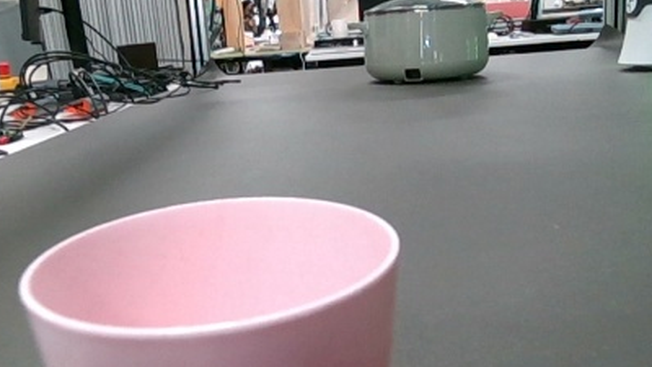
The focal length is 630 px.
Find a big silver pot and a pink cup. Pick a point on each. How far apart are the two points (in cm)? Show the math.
Big silver pot: pixel (427, 35), depth ≈ 117.0 cm
Pink cup: pixel (214, 336), depth ≈ 9.4 cm
Difference in the image plane ≈ 39.7 cm
Depth difference = 117.0 - 9.4 = 107.6 cm
Distance = √(difference in the image plane² + depth difference²) = √(39.7² + 107.6²) = 114.7 cm
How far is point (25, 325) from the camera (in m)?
0.295
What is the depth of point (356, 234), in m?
0.144
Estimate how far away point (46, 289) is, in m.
0.127
